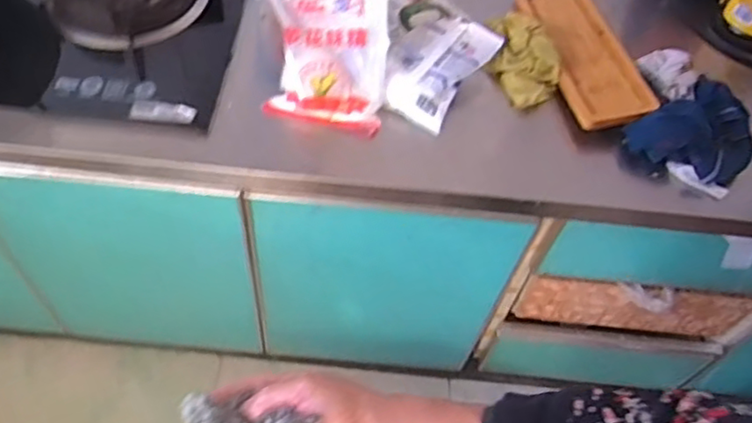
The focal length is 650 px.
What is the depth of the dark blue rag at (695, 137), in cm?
84.5
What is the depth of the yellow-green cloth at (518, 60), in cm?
90.5
